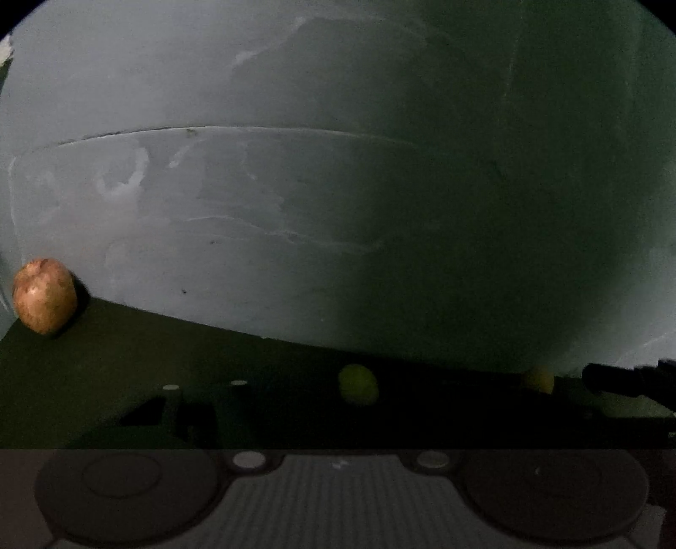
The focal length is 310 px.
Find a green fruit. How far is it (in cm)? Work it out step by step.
Pixel: (358, 384)
Edge pixels: (339, 387), (377, 382)
Size in pixels = √((377 - 339)² + (387 - 382)²) = 38 px
Real size ≈ 2.2 cm
Depth = focal length × real size / size in pixels = 310 × 2.2 / 38 = 17.9 cm
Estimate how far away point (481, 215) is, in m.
0.144
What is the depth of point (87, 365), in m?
0.167
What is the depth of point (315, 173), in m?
0.141
